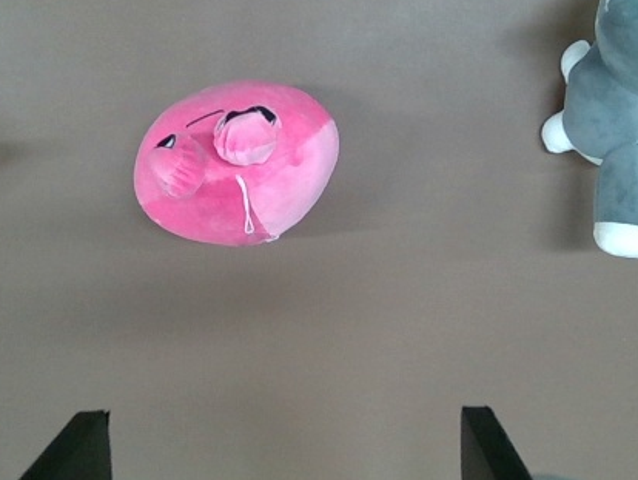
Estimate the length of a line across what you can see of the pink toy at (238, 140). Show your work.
True span ≈ 14.5 cm
Opposite edges: (224, 245), (247, 81)
Span in pixels = √((247 - 224)² + (245 - 81)²) = 166 px
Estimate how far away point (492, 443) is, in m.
0.13
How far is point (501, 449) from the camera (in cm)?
12.5
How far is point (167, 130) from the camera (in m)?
0.50
